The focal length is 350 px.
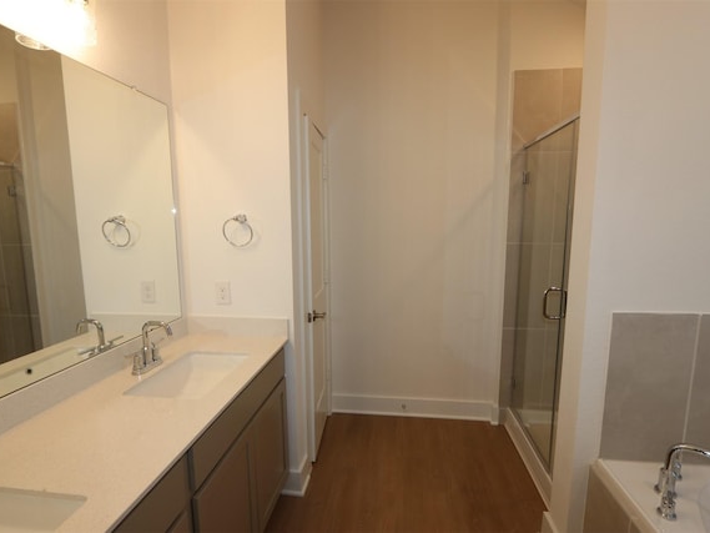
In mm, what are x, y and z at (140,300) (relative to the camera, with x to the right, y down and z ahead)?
(-1011, 159, 1679)

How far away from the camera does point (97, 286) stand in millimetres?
1488

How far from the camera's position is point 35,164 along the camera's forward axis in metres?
1.20

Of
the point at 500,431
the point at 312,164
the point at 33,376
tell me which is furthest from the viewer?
the point at 500,431

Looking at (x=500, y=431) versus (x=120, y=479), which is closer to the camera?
(x=120, y=479)

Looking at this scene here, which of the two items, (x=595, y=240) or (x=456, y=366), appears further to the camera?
(x=456, y=366)

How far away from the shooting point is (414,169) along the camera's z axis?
2.60 meters

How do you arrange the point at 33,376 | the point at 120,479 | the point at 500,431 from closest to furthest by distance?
the point at 120,479, the point at 33,376, the point at 500,431

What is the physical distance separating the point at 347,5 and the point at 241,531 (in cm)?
315

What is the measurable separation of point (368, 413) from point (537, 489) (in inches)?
49.3

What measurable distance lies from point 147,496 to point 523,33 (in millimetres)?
3044

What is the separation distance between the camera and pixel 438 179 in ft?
8.51

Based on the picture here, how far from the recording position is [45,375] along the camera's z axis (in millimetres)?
1197

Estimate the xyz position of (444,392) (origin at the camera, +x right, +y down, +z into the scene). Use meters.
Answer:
(0.72, 1.00, 2.76)

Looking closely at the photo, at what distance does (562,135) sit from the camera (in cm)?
202

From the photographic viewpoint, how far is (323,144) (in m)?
2.54

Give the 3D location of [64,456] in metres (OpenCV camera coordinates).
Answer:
(-0.76, 0.50, 0.94)

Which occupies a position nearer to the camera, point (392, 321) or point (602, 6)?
point (602, 6)

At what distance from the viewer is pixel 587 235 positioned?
52.4 inches

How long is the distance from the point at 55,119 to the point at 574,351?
2178 millimetres

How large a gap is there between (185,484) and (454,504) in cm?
154

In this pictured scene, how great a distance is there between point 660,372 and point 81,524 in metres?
1.85

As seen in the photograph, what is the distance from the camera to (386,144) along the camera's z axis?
2600 mm
